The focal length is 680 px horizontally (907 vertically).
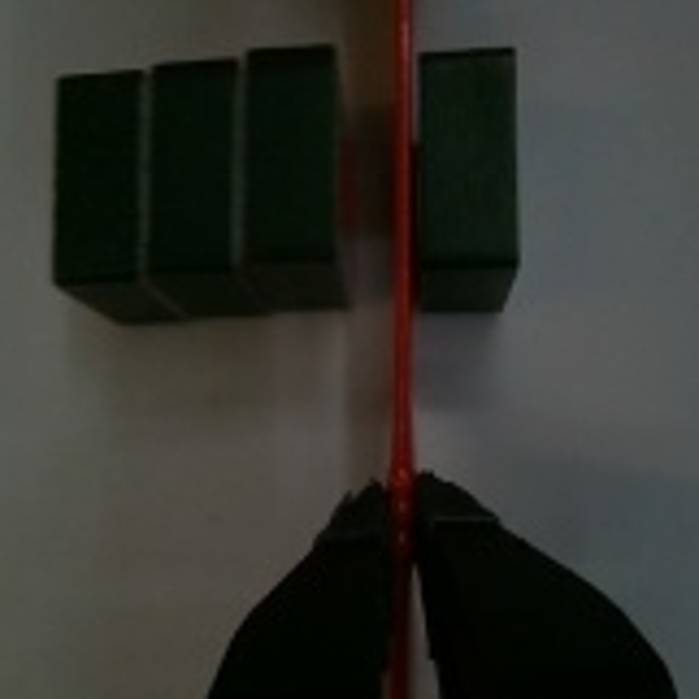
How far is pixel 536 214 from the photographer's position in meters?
0.182

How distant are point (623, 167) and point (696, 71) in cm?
2.8

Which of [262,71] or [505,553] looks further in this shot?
[262,71]

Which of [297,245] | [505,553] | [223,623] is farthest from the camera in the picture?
[223,623]

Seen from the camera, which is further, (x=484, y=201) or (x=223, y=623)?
(x=223, y=623)

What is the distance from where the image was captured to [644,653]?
73 millimetres

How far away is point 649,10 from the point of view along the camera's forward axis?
0.610 feet

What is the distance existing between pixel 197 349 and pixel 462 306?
0.233 ft

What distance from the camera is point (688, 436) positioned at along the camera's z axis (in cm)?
17.1

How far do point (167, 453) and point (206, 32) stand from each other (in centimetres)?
8.9

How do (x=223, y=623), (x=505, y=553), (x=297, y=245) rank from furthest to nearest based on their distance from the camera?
1. (x=223, y=623)
2. (x=297, y=245)
3. (x=505, y=553)

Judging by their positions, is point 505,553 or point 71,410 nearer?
point 505,553

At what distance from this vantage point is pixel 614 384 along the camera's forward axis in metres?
0.175

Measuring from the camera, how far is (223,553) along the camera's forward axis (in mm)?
177

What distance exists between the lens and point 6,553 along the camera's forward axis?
0.182 metres

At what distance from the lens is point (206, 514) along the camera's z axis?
7.03 inches

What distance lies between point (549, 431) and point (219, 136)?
98mm

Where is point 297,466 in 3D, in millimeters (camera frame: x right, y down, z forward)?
(-14, 23, 178)

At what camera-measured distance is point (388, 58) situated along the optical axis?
0.190m

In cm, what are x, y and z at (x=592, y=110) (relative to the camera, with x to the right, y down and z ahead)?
(6.5, -4.8, 18.4)

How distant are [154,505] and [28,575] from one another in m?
0.037

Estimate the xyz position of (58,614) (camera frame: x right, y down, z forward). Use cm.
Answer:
(-7.7, 5.3, 17.8)

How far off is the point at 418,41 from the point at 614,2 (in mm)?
54
